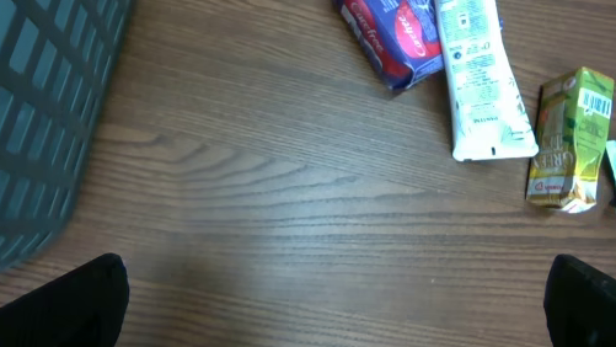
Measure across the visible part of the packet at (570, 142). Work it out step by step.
True size ≈ 13.8 cm
Opposite edges: (560, 209), (582, 68)
Apparent size = sqrt((582 - 560)^2 + (209 - 68)^2) = 143 px
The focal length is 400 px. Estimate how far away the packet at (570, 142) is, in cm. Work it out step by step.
Depth = focal length * true size / apparent size = 400 * 13.8 / 143 = 38.6 cm
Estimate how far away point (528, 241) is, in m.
0.394
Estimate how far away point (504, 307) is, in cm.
37.4
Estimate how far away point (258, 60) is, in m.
0.389
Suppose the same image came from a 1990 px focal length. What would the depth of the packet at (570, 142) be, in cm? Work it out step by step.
Depth = focal length * true size / apparent size = 1990 * 13.8 / 143 = 192.0 cm
